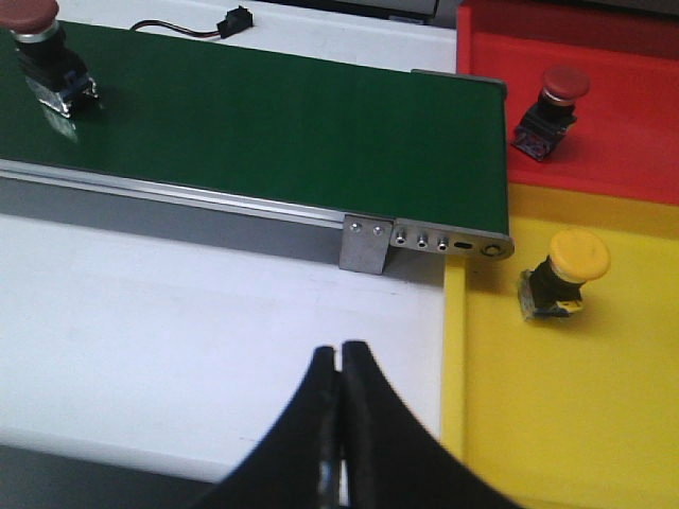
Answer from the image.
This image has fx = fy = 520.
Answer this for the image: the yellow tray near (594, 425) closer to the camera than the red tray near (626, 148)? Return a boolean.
true
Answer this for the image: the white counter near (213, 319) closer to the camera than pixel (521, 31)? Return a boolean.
true
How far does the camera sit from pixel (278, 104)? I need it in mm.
397 millimeters
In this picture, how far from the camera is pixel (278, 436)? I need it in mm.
77 millimeters
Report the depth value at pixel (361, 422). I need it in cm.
8.1 centimeters
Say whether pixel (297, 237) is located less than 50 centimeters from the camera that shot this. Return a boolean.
true
